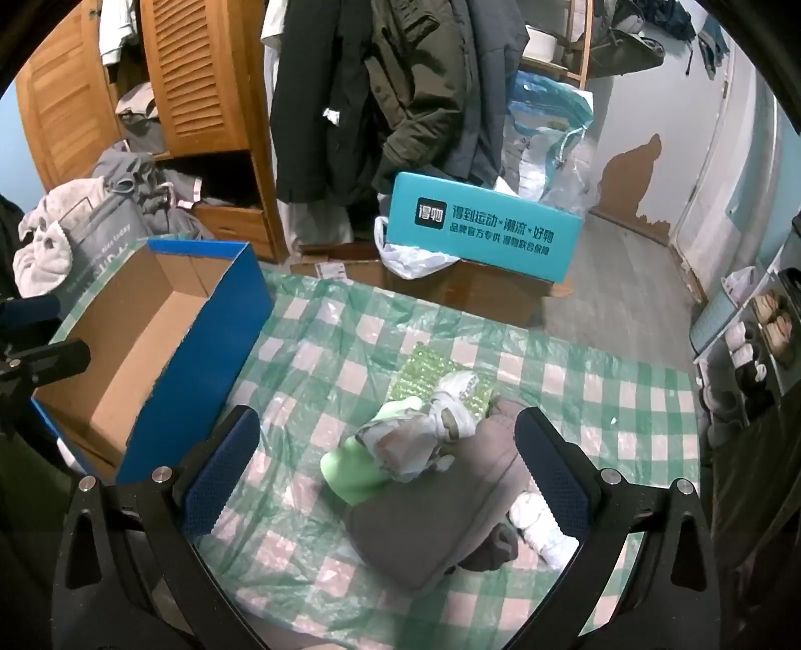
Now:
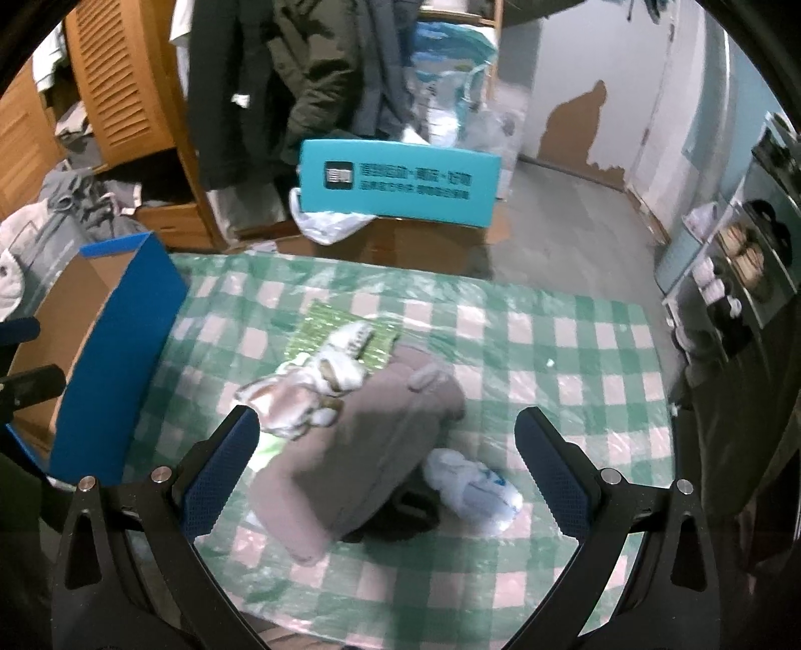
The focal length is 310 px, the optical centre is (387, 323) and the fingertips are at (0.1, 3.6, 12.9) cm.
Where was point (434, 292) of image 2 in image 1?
[525, 348]
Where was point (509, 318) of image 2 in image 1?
[585, 379]
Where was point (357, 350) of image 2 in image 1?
[465, 399]
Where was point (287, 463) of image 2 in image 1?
[395, 502]
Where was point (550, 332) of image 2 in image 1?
[616, 393]
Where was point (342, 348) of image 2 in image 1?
[456, 397]
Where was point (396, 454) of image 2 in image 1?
[500, 497]
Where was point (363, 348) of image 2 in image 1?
[469, 397]
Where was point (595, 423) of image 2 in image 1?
[643, 476]
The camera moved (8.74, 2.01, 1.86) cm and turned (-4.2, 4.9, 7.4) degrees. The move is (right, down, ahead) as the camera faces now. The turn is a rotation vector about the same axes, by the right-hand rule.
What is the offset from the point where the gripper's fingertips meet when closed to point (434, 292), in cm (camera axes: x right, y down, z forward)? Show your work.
Same point in image 1: (525, 348)
Lens distortion: too large to triangulate
Depth: about 34.8 cm
Right of the camera = (x - centre x) * depth / focal length = (434 - 387) * 34.8 / 310 = 5.3 cm
Down from the camera = (y - centre y) * depth / focal length = (292 - 323) * 34.8 / 310 = -3.5 cm
Offset = (right, down, depth) - fingertips = (5.3, -3.5, 34.8) - (0.1, 3.6, 12.9) = (5.2, -7.1, 21.9) cm
Is that point where the fingertips would close? no
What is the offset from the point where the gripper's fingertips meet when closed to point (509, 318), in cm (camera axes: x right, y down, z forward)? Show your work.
Same point in image 1: (585, 379)
Lens distortion: too large to triangulate
Depth: about 33.3 cm
Right of the camera: about 13.8 cm
Down from the camera: about -0.6 cm
Offset = (right, down, depth) - fingertips = (13.8, -0.6, 33.3) - (0.1, 3.6, 12.9) = (13.7, -4.2, 20.4) cm
Is that point where the fingertips would close? no
